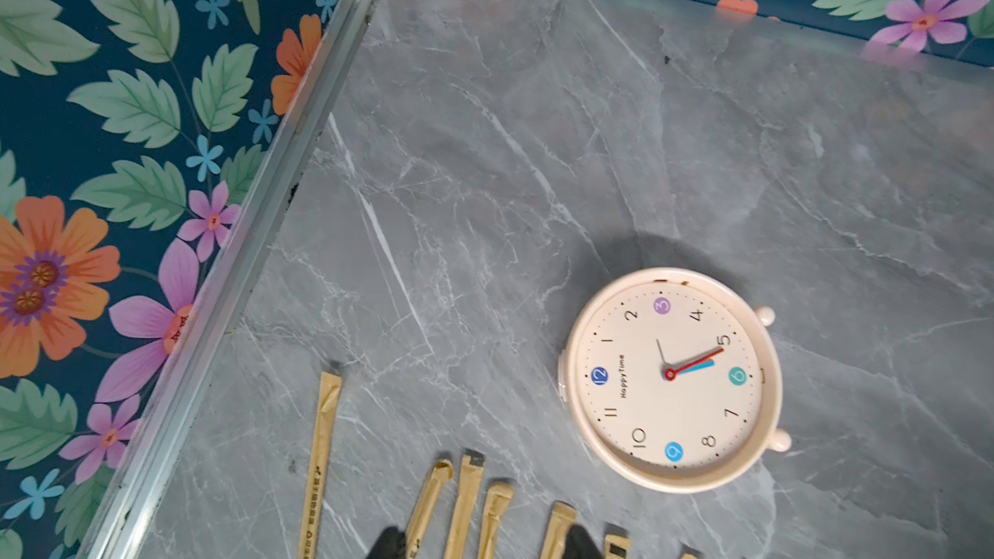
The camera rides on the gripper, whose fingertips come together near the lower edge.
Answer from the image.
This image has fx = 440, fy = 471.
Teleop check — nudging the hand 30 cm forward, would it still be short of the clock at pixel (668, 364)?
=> No.
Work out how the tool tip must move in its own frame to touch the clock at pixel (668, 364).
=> Move the gripper 10.9 cm to the right, 6.6 cm down and 15.9 cm forward.
